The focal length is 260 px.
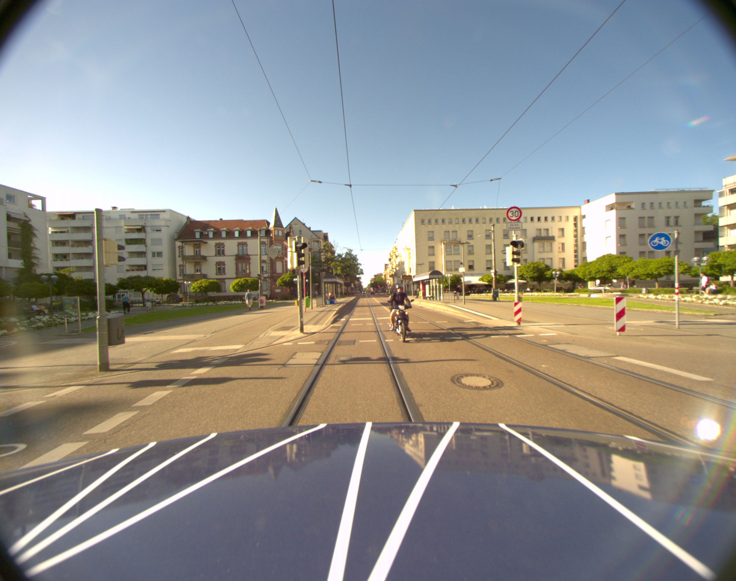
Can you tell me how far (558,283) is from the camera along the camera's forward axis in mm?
56031

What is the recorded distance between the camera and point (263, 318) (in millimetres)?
16180

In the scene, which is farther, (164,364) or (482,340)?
(482,340)

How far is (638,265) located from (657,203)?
2864 centimetres

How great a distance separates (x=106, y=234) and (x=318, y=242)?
45577 millimetres

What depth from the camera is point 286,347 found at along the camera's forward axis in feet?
26.1

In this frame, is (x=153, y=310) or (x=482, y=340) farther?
(x=153, y=310)

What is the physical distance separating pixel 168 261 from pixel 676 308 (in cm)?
7366

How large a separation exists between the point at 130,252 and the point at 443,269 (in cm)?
6757

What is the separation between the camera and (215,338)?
391 inches

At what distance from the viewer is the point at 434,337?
28.4 ft

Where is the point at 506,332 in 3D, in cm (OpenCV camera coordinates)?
(498, 142, 940)

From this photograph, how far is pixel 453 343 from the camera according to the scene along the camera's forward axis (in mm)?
7747

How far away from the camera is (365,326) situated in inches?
468

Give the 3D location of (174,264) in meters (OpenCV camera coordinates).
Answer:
(-43.10, -6.32, 57.17)

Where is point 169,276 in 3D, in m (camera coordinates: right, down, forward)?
(-43.02, -3.60, 55.66)

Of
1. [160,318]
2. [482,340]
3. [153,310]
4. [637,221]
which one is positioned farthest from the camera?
[637,221]

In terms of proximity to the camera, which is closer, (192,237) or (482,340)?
(482,340)

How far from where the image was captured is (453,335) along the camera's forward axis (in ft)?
30.1

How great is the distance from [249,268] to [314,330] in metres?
51.0

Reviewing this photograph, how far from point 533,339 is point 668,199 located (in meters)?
67.9

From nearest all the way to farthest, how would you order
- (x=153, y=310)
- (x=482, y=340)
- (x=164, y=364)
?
(x=164, y=364)
(x=482, y=340)
(x=153, y=310)

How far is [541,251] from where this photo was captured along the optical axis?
5507 centimetres
